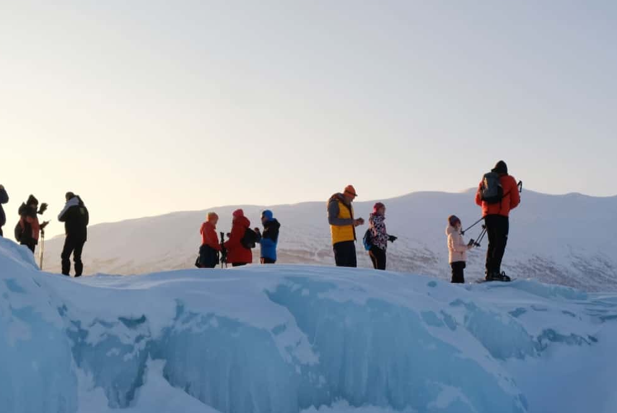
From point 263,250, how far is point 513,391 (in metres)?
5.97

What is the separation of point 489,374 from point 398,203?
4317 cm

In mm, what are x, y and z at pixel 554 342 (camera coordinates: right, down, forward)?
(2983, 1643, 8865)

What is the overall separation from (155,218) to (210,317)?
38.6m

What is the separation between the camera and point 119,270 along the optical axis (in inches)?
1485

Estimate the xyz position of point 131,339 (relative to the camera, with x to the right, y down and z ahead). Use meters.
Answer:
(-1.52, 1.14, 6.44)

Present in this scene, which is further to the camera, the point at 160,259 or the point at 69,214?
the point at 160,259

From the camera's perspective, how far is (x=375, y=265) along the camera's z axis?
1213 cm

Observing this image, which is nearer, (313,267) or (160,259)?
(313,267)

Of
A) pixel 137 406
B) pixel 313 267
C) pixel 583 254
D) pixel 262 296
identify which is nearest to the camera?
pixel 137 406

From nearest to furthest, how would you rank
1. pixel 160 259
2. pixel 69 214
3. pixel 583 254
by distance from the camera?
pixel 69 214 → pixel 160 259 → pixel 583 254

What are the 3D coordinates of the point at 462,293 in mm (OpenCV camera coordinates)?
(1878, 1058, 8975)

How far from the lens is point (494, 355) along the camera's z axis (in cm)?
833

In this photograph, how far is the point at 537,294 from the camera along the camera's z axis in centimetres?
1043

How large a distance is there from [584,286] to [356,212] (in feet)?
43.1

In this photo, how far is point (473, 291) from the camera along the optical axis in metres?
9.74

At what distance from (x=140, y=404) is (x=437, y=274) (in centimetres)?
3064

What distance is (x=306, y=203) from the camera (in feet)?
155

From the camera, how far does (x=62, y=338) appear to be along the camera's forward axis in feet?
19.8

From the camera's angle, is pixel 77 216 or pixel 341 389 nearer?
pixel 341 389

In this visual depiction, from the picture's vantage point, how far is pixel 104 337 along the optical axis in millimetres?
6339

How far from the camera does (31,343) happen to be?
579 cm

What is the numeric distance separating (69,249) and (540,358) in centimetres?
773
